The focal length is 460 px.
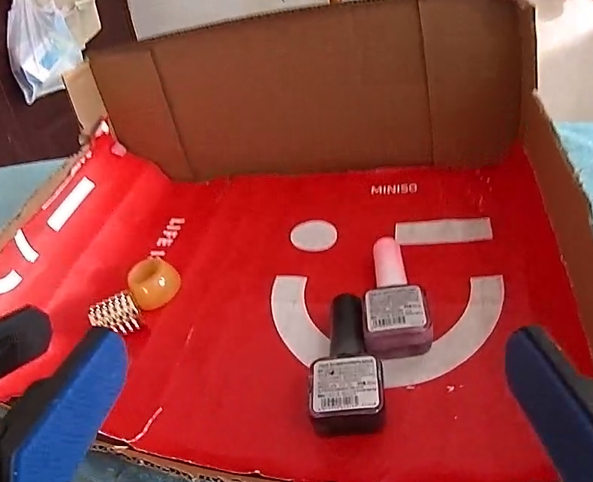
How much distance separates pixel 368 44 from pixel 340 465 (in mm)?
264

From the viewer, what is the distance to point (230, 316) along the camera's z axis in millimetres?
273

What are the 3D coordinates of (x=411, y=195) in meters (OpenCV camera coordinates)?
(0.085, -0.033, 0.333)

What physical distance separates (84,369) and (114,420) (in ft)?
0.525

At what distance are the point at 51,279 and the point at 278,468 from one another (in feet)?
0.704

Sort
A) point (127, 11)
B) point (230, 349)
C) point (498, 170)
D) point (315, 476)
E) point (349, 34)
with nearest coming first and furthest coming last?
point (315, 476) → point (230, 349) → point (349, 34) → point (498, 170) → point (127, 11)

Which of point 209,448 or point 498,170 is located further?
point 498,170

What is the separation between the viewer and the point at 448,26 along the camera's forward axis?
0.274 metres

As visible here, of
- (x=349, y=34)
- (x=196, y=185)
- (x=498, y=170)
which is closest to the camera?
(x=349, y=34)

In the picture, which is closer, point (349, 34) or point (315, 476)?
point (315, 476)

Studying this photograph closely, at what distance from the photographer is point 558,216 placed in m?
0.220

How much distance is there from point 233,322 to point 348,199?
0.134 meters

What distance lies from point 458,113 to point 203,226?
0.211 metres

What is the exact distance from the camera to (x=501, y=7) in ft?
0.835

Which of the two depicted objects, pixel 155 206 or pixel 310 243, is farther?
pixel 155 206

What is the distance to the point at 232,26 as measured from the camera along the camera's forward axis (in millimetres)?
309

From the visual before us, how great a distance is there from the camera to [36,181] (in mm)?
514

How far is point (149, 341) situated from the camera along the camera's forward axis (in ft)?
0.882

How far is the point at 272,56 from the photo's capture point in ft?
1.050

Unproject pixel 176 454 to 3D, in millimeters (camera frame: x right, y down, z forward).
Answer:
(-59, 105, 203)

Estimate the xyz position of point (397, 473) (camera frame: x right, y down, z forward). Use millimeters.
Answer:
(43, 102, 180)

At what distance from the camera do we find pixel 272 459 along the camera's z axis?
0.197m

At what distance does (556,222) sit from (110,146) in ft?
1.191
